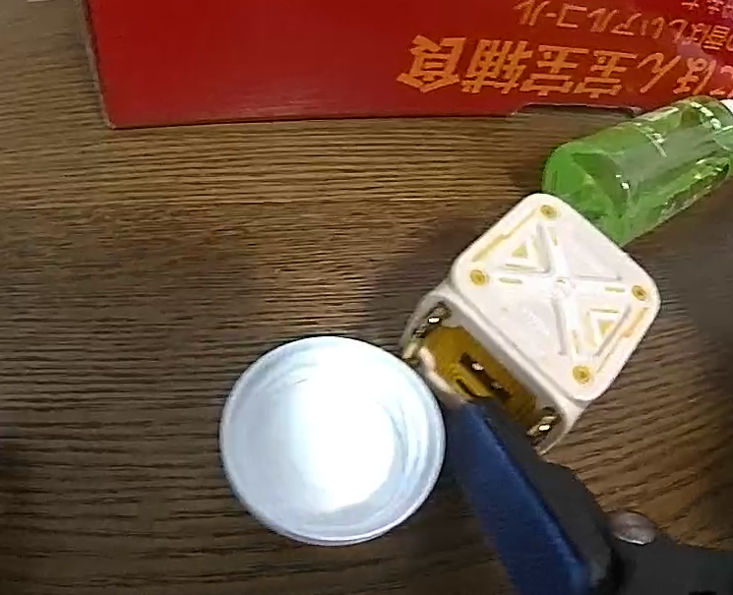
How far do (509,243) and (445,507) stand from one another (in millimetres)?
55

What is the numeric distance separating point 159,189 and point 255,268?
36 millimetres

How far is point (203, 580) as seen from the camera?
4.12 inches

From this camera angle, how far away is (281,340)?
5.36 inches

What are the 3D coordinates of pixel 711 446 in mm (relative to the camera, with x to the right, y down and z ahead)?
(95, 41, 142)

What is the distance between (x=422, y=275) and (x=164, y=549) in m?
0.09

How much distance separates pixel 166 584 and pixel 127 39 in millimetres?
128

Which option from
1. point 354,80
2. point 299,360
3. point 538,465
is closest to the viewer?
point 538,465

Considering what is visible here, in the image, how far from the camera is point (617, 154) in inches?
5.78

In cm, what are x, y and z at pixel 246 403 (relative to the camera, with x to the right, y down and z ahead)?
(-2.1, 2.0, 10.9)

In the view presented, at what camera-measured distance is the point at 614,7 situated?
0.16 meters

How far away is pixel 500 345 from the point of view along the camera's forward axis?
4.29 inches

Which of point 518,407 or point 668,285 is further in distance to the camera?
point 668,285

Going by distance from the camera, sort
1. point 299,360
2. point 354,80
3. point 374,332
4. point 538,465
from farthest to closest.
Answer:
point 354,80 → point 374,332 → point 299,360 → point 538,465

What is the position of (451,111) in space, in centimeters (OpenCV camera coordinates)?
(2.8, -5.7, 18.5)

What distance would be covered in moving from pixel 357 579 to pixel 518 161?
130mm

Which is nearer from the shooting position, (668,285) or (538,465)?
(538,465)

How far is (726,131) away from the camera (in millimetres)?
172

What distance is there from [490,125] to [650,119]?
5.4 cm

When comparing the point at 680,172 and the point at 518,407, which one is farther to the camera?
the point at 680,172

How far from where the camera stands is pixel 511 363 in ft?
0.36

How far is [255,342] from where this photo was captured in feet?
0.44

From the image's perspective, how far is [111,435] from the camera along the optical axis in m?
0.12
